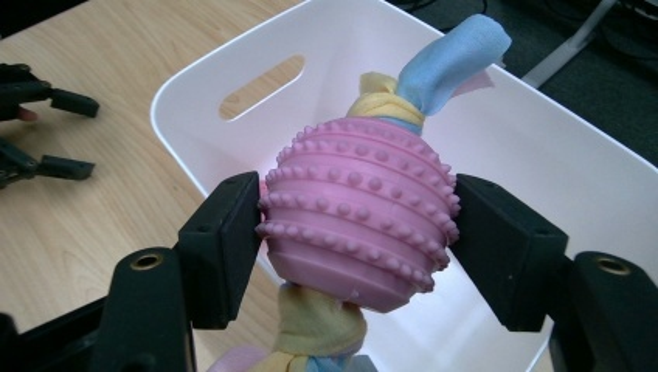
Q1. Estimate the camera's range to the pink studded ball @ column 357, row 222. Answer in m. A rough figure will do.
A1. 0.08 m

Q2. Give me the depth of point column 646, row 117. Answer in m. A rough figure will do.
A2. 1.25 m

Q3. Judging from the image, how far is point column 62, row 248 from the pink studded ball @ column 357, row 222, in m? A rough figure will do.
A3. 0.34 m

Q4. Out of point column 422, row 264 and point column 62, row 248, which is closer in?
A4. Point column 422, row 264

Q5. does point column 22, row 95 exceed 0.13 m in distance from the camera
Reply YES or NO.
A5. YES

